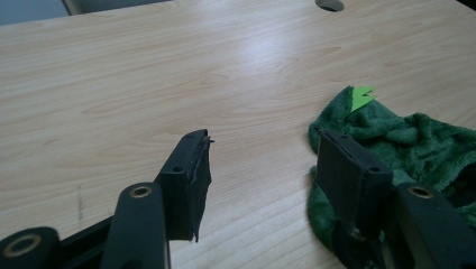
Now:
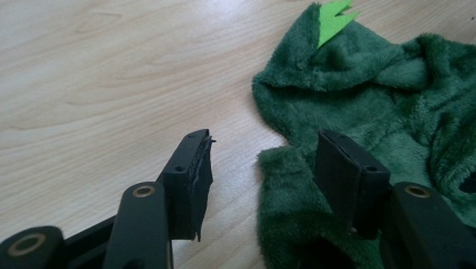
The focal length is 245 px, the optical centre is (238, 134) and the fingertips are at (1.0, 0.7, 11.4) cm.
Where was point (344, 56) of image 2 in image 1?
[366, 119]
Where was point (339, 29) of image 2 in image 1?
[364, 103]
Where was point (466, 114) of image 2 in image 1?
[441, 163]
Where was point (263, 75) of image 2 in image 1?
[316, 123]
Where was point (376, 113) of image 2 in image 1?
[385, 156]
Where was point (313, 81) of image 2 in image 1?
[346, 131]
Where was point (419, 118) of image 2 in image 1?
[411, 161]
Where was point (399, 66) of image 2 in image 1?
[401, 130]
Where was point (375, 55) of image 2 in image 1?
[385, 121]
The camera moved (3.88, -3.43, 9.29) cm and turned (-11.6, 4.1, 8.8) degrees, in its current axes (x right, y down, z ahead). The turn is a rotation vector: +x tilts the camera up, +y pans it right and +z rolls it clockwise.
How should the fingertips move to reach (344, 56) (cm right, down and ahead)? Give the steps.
Same point in image 1: (366, 119)
Lens distortion: small
Without the rotation = (366, 119) rotated by (11.6, -4.1, -8.8) degrees = (342, 51)
Shift in y = 51 − 56 = -5 px, too small to triangulate
Depth by eye ≈ 13.7 cm
Right of the camera = (x − centre x) × depth / focal length = (344 − 238) × 13.7 / 245 = 5.9 cm
Down from the camera = (y − centre y) × depth / focal length = (56 − 134) × 13.7 / 245 = -4.4 cm
From the fingertips = (right, down, depth) − fingertips = (5.9, -4.4, 13.7) − (1.0, 0.7, 11.4) = (4.9, -5.1, 2.3) cm
Would closing now pinch that exact spot? no
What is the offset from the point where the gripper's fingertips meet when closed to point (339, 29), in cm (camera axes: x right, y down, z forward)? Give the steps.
Same point in image 1: (364, 103)
Lens distortion: small
Without the rotation = (364, 103) rotated by (11.6, -4.1, -8.8) degrees = (339, 34)
Shift in y = 34 − 29 = 5 px, too small to triangulate
Depth by eye ≈ 14.0 cm
Right of the camera ≈ 5.9 cm
Down from the camera ≈ -6.1 cm
From the fingertips = (right, down, depth) − fingertips = (5.9, -6.1, 14.0) − (1.0, 0.7, 11.4) = (4.9, -6.8, 2.6) cm
Would closing now pinch that exact spot? no
